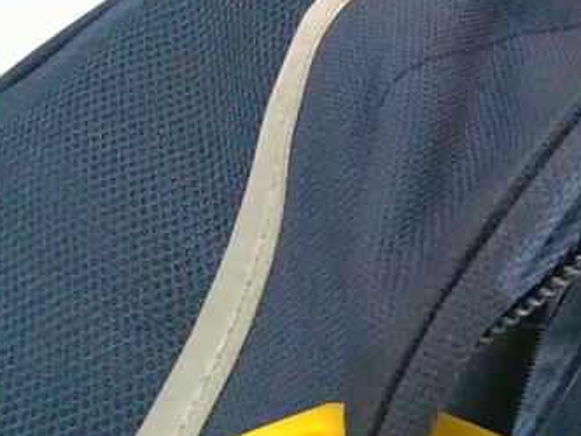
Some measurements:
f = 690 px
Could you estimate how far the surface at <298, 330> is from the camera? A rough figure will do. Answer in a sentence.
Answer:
The surface at <298, 330> lies at roughly 13 cm from the camera.
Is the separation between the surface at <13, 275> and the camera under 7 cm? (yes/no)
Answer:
No.
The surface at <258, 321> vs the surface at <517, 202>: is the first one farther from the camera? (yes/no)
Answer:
Yes.
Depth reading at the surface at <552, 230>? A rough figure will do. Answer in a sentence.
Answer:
Relative to the camera, the surface at <552, 230> sits at a depth of 7 cm.
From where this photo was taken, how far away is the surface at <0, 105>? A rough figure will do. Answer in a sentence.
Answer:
Along the camera's viewing axis, the surface at <0, 105> is 17 cm out.
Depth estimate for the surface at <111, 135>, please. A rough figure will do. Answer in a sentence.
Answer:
The estimated depth of the surface at <111, 135> from the camera is 15 cm.
